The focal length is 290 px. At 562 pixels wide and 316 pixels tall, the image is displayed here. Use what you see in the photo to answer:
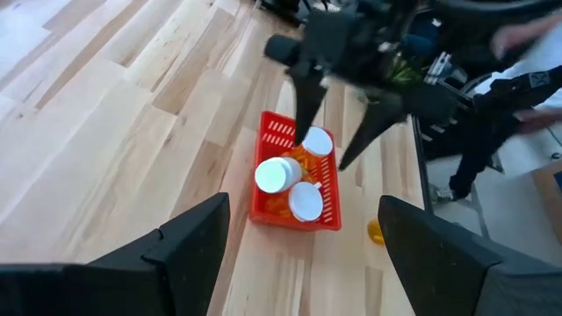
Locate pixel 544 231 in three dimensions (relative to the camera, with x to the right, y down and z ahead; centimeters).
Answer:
(220.0, 59.5, 236.5)

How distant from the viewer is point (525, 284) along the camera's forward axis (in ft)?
0.17

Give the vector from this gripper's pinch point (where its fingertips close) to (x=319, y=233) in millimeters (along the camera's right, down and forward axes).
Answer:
(41, 84, 288)

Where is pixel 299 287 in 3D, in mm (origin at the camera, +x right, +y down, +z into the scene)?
(20, 156, 347)

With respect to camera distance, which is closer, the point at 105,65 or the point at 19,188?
the point at 19,188

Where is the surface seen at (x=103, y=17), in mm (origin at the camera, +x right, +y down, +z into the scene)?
(-271, -216, 424)

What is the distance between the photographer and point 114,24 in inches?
16.77

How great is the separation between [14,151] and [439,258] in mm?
386

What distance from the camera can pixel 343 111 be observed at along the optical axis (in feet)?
1.84

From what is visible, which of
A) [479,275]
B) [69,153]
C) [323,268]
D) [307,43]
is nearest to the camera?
[479,275]

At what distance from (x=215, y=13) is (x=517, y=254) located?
0.59 meters

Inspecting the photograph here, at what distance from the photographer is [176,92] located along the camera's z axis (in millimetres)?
413

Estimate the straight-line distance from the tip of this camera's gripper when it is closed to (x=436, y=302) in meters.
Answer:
0.05

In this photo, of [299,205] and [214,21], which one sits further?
[214,21]

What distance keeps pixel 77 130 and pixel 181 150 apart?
0.383 ft

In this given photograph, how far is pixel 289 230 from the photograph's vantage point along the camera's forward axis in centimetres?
38.1

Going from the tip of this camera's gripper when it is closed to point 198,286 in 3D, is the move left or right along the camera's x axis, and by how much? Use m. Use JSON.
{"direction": "left", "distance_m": 0.034}

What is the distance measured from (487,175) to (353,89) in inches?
96.90

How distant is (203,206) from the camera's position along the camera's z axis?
3.57 inches

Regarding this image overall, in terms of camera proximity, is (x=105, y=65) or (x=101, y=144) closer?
(x=101, y=144)

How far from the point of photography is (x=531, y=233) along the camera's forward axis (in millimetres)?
2266

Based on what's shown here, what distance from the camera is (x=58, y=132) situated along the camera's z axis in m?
0.32

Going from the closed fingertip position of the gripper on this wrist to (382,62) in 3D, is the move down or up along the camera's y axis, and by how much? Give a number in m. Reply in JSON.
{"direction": "up", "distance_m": 0.105}

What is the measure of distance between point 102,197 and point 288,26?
510 millimetres

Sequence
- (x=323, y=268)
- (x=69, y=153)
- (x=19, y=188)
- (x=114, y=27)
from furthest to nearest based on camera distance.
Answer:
(x=114, y=27) → (x=323, y=268) → (x=69, y=153) → (x=19, y=188)

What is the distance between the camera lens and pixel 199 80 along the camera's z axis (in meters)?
0.44

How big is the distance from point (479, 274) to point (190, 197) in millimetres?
324
